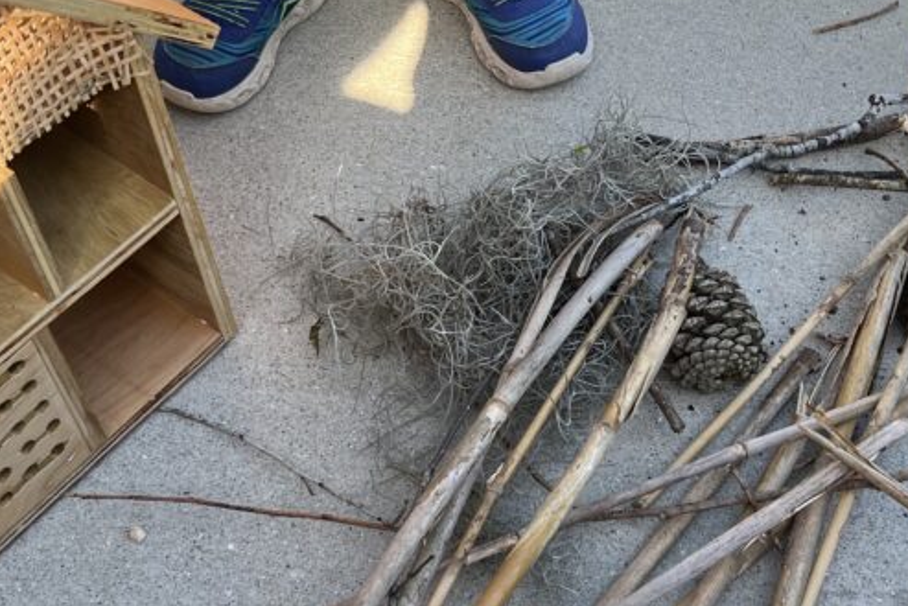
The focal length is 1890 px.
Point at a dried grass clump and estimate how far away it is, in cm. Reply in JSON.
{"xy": [488, 266], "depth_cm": 122.8}
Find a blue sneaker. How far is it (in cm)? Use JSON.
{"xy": [245, 15], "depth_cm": 140.6}
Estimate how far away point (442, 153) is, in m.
1.40
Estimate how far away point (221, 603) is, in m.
1.18
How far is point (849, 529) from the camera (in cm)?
120.5
